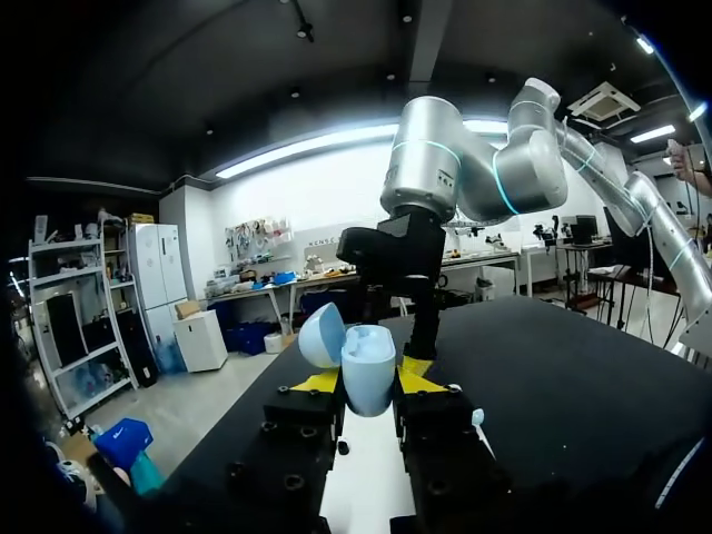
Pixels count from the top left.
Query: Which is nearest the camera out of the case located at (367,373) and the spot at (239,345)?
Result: The case located at (367,373), I think.
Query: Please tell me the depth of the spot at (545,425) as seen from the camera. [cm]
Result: Depth: 16 cm.
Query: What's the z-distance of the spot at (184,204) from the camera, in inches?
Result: It's 99 in away.
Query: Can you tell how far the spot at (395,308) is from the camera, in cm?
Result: I'd say 315 cm.
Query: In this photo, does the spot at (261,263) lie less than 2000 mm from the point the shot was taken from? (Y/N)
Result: N
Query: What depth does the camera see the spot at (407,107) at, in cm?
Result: 28 cm, roughly.
